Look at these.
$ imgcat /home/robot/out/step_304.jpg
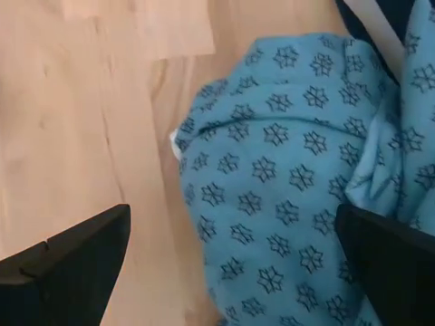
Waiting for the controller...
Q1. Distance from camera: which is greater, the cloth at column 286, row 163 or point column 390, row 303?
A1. The cloth at column 286, row 163.

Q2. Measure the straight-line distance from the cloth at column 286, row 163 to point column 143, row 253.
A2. Roughly 0.109m.

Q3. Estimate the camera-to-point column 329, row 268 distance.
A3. Roughly 0.101m.

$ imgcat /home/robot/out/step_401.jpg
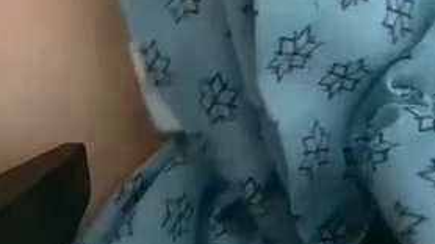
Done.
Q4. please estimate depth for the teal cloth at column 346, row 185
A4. Roughly 0.099m.

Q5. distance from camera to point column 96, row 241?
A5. Roughly 0.099m.

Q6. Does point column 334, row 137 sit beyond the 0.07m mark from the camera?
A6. Yep.

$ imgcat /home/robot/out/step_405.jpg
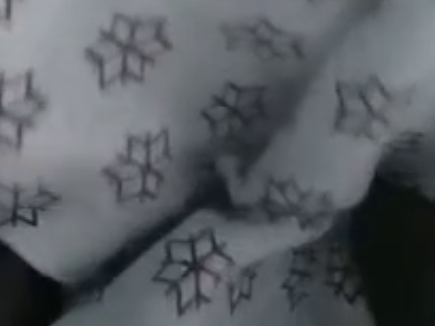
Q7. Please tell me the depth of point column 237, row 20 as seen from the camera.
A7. Roughly 0.081m.

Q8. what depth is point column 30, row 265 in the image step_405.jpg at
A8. Roughly 0.081m.

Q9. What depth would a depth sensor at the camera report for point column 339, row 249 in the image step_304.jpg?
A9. Roughly 0.101m.

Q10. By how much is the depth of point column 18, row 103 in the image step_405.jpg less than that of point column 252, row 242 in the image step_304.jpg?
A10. 0.035m.

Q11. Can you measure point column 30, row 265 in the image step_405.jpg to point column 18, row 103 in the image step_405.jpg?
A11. Roughly 0.019m.

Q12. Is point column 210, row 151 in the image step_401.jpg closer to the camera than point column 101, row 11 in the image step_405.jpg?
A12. Nope.

